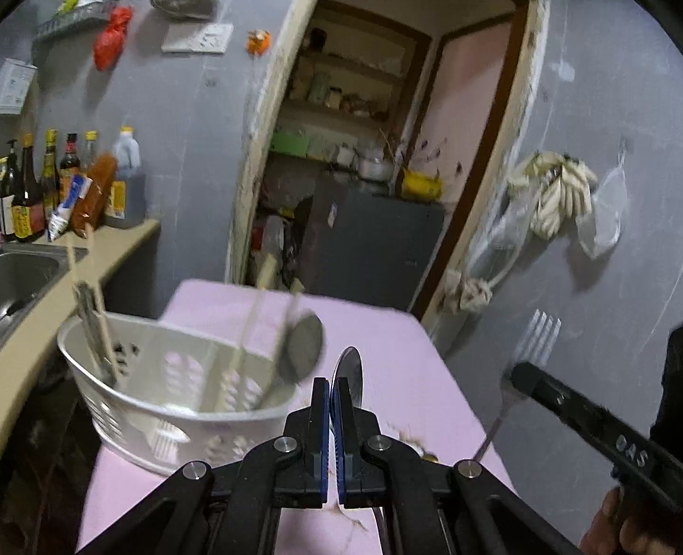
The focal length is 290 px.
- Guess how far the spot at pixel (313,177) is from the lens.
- 1942 millimetres
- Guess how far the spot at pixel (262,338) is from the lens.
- 391 millimetres
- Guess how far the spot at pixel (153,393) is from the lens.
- 216 millimetres
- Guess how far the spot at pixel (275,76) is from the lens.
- 588 millimetres
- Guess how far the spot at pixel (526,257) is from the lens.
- 803 millimetres
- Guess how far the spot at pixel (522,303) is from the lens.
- 791 millimetres
